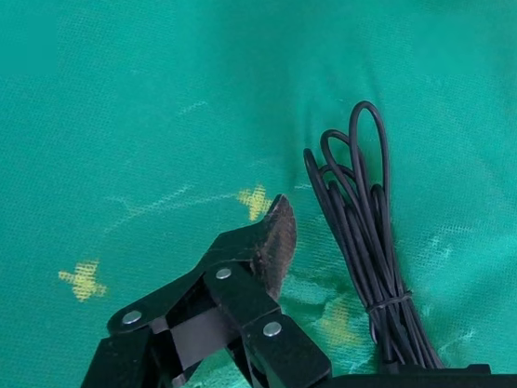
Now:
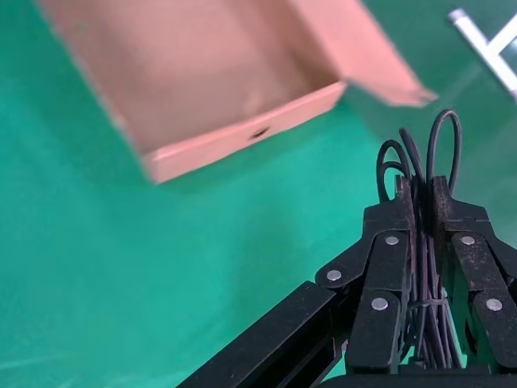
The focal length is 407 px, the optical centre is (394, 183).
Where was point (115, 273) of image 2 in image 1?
[418, 70]
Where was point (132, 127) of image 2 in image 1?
out of view
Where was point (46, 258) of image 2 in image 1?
[327, 36]
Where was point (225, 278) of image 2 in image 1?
out of view
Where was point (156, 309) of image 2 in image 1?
[478, 132]
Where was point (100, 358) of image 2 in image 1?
[415, 193]
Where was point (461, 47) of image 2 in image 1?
out of view
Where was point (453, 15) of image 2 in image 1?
out of view
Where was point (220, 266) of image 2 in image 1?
out of view
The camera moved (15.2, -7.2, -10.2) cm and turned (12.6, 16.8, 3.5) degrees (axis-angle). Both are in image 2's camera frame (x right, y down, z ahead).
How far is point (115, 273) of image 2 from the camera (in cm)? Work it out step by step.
Match in image 1: (418, 70)
Lens distortion: small
Corrected for the turn = (418, 70) rotated by (-12.6, -16.8, -3.5) degrees = (293, 163)
Shift in x = 293 − 115 = 178 px
Pixels from centre = 293 − 394 = -101 px
Depth = (focal length × move right − pixels from centre × move ahead) / shift = (407 × 15.2 − (-101) × (-10.2)) / 178 = (6186.4 − 1030.2) / 178 = 5156.2 / 178 = 29.0 cm
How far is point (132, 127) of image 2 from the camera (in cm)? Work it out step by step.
Match in image 1: out of view, so can't triangulate
Depth ≈ 33.1 cm
